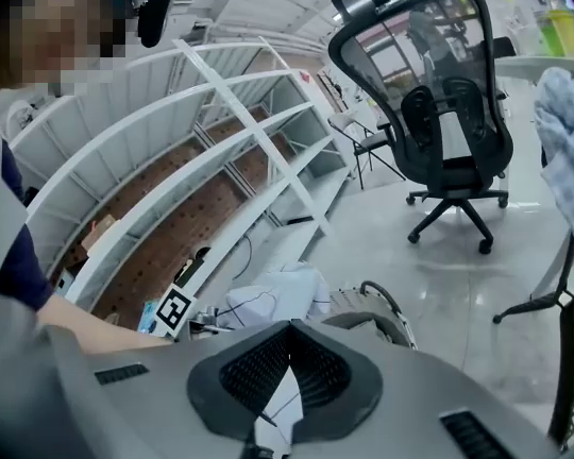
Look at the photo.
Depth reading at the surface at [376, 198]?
1.27 m

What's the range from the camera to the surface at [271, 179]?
1.27 m

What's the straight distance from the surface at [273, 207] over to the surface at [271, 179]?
0.52 m

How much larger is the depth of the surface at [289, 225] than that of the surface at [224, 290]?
0.24 m

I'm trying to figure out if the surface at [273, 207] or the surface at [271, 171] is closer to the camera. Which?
the surface at [271, 171]

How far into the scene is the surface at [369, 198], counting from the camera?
1.35 m

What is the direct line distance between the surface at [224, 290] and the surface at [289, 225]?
0.84 m

